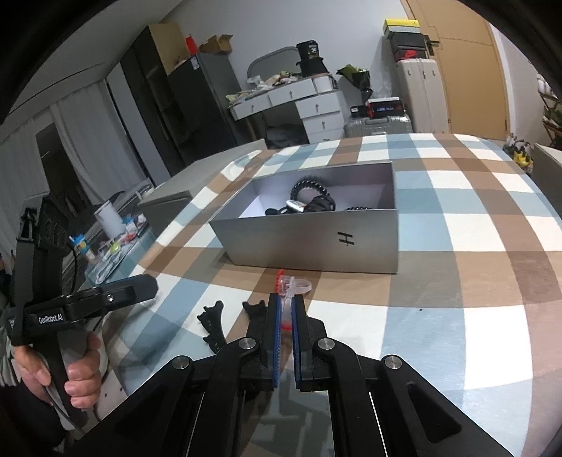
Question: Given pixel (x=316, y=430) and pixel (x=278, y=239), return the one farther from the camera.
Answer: Pixel (x=278, y=239).

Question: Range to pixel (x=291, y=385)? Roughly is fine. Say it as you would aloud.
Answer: Five inches.

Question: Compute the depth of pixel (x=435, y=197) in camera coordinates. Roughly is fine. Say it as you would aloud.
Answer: Nine inches.

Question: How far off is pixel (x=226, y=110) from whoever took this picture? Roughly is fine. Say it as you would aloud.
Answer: Sixty-seven inches.

